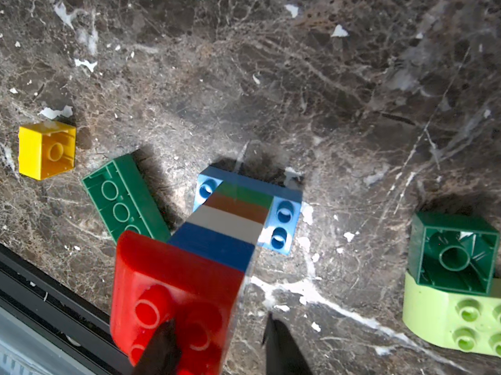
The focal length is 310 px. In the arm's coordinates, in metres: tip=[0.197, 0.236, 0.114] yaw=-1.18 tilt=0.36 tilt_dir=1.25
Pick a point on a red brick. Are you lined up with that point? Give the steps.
Red brick: at (163, 279)
Going straight down, the gripper lands at: (220, 332)
Offset right in the picture ≈ -0.017 m
Offset up in the picture ≈ 0.016 m
Picture right, in the arm's axes = (cos(yaw), sin(yaw)) = (cos(-1.18), sin(-1.18)) = (0.381, -0.925)
Picture up, in the arm's axes = (-sin(yaw), cos(yaw)) = (0.925, 0.381)
Move = offset right × picture right + offset up × picture up = -0.017 × (0.381, -0.925) + 0.016 × (0.925, 0.381) = (0.008, 0.022) m
Goal = tip + move = (0.197, 0.236) + (0.008, 0.022) = (0.205, 0.258) m
Distance to move = √(0.008² + 0.022²) = 0.023 m
Lined up (within 0.02 m)? 0.023 ≥ 0.02, so no
